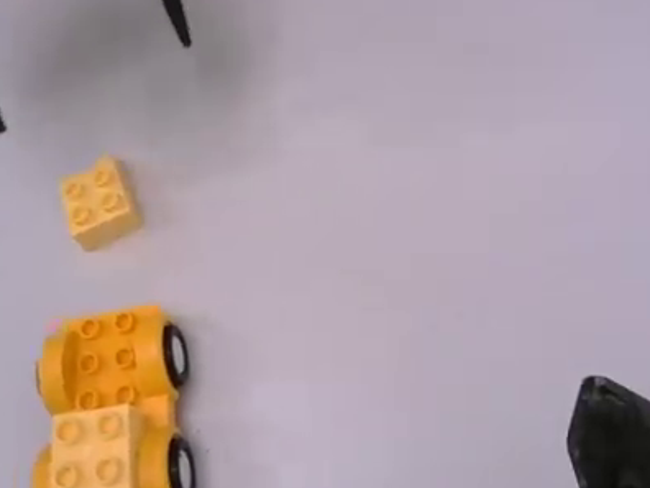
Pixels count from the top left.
### gripper aperture needed for the studded yellow block at 100,207? Tell me briefly.
Just about 34 mm.

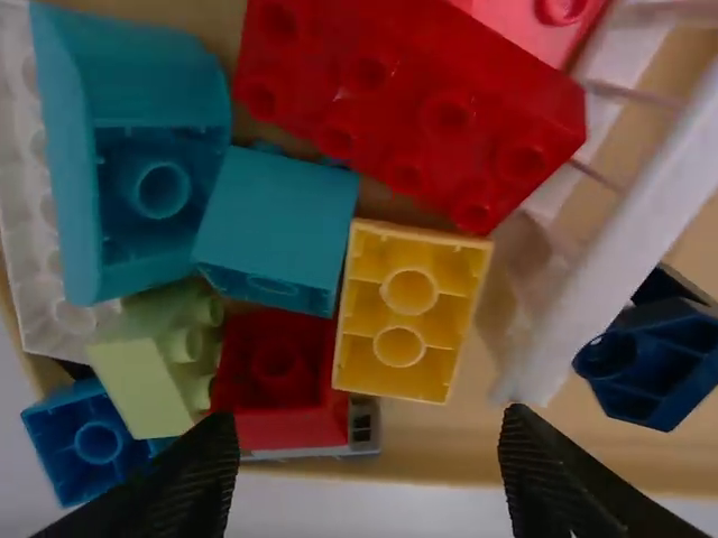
### gripper aperture needed for the small yellow block at 412,279? Tell me briefly.
Just about 31 mm.

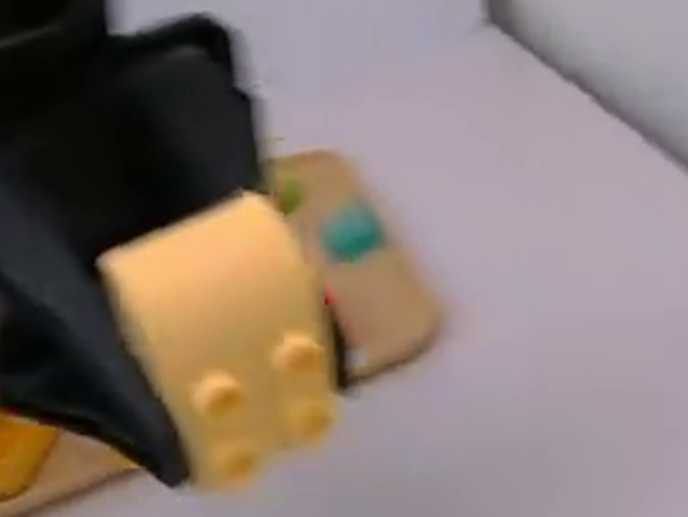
### gripper aperture needed for the yellow block at 216,295? Tell me briefly.
Just about 34 mm.

